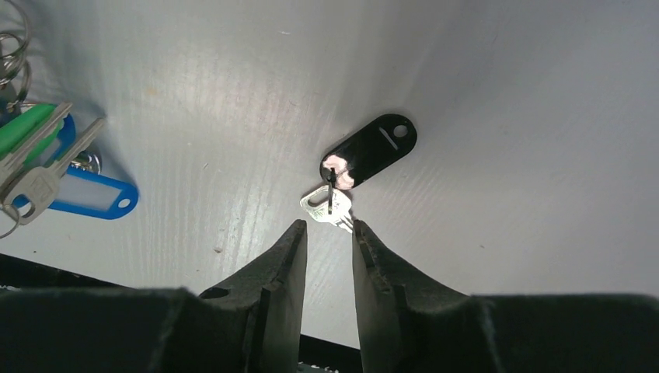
The span of the black-tagged key at (383, 141) from edge to edge is 0.8 inches.
The span of the black-tagged key at (383, 141) along its longest direction is 1.9 inches.
The thin silver key at (35, 184) appears at a camera distance of 5.2 inches.
